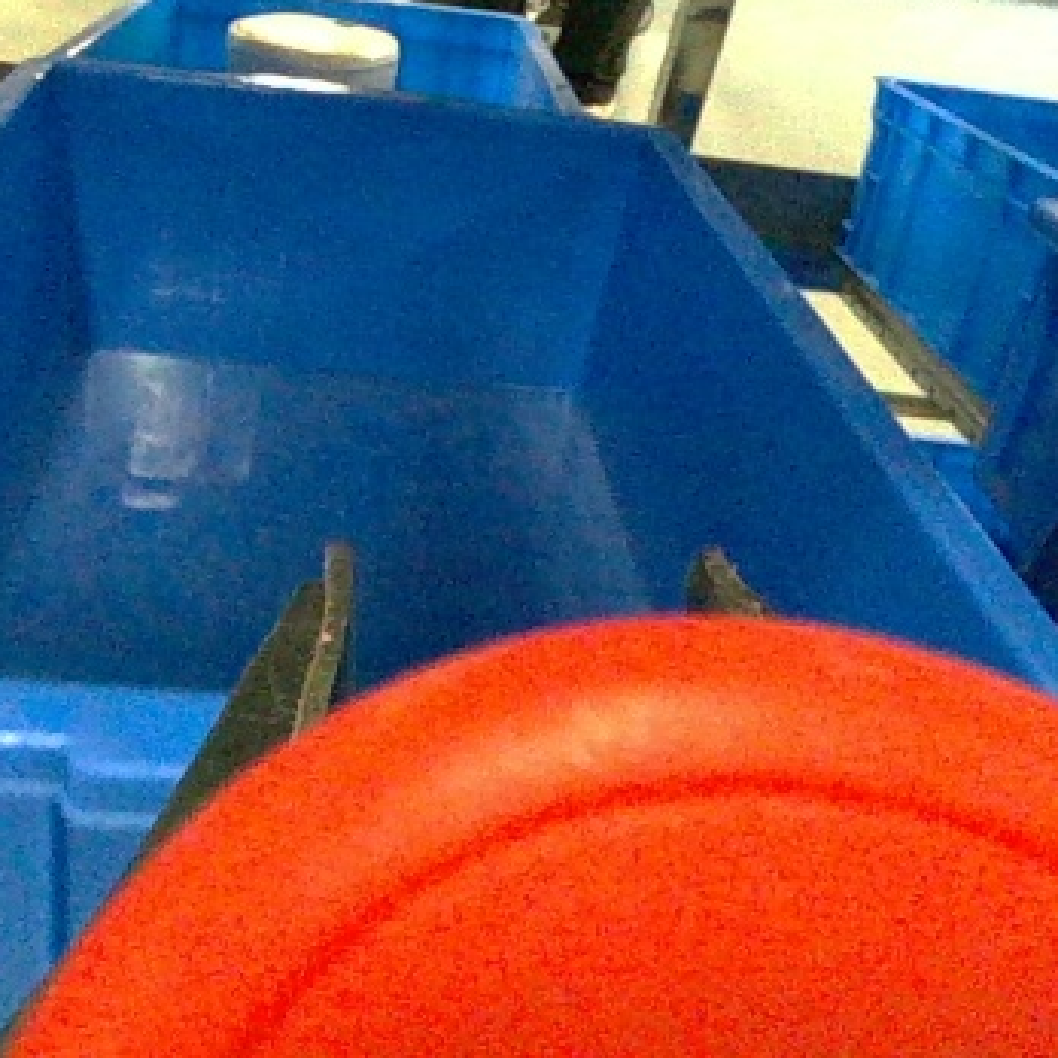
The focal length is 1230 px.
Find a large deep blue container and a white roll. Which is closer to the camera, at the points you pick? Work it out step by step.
Large deep blue container: pixel (217, 284), depth ≈ 70.8 cm
White roll: pixel (305, 47), depth ≈ 95.4 cm
Compare the depths: 70.8 < 95.4
Answer: large deep blue container
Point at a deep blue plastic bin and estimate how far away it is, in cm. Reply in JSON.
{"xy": [962, 162], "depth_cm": 92.2}
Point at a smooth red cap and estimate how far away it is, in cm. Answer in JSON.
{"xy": [731, 837], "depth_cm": 6.4}
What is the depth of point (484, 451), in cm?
67.7
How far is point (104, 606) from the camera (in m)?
0.533
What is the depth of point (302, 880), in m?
0.063
